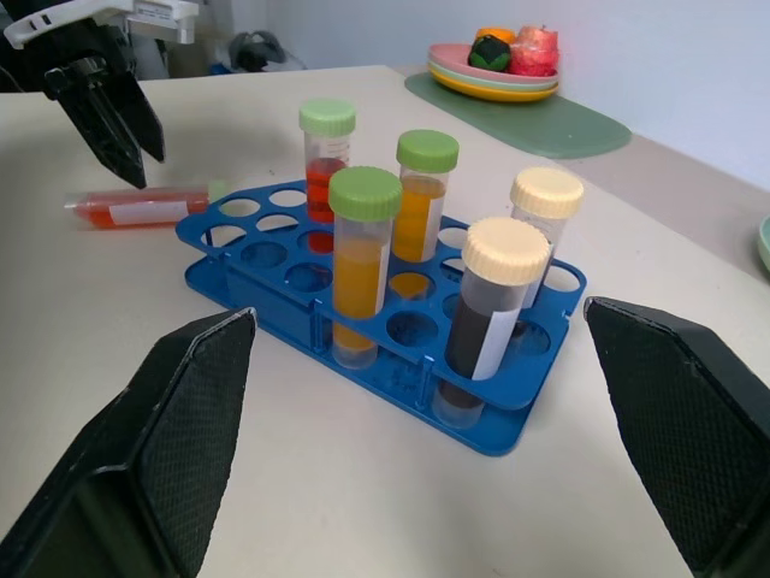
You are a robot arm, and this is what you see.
the blue rack at (268, 271) depth value - 11.0 inches
the pale green cap at (325, 117) width across - 1.3 inches
the pale green cap at (325, 117)–the blue rack at (268, 271) distance - 3.8 inches
